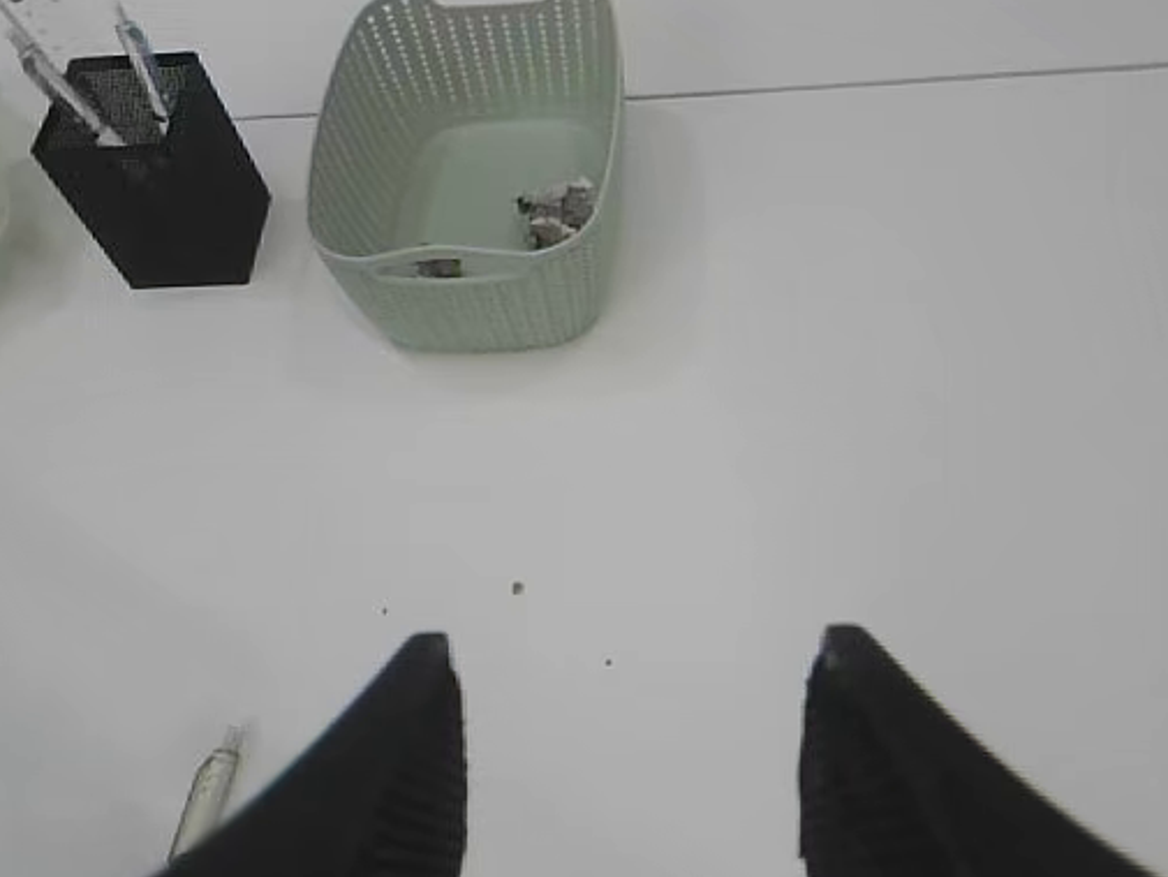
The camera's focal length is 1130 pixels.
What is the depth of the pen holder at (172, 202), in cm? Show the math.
Physical size ≈ 9.4 cm
Edge pixels: (77, 214), (235, 132)
Apparent size = √((235 − 77)² + (214 − 132)²) = 178 px
Distance = focal length × physical size / apparent size = 1130 × 9.4 / 178 = 59.7 cm
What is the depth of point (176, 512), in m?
0.58
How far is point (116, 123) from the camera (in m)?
0.63
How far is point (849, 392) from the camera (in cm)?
58.0
